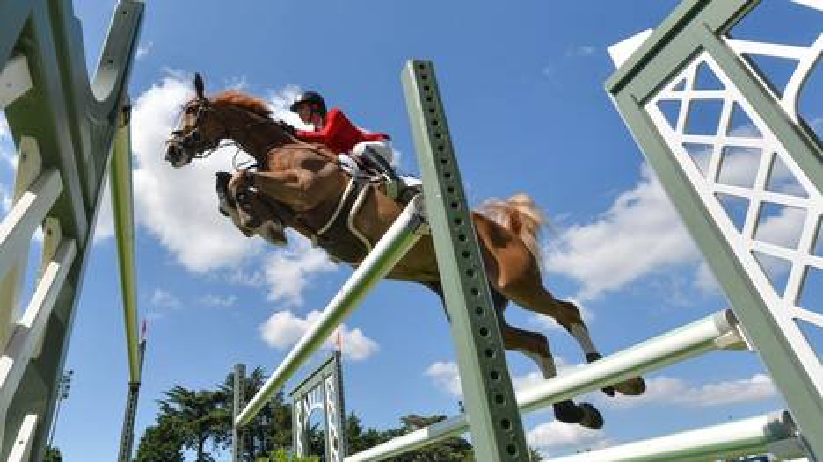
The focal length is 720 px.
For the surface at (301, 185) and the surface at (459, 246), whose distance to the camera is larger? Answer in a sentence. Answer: The surface at (301, 185), it's more distant.
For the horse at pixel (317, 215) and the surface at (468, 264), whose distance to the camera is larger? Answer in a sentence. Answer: The horse at pixel (317, 215), it's more distant.
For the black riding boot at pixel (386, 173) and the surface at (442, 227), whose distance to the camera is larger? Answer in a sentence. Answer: The black riding boot at pixel (386, 173), it's more distant.
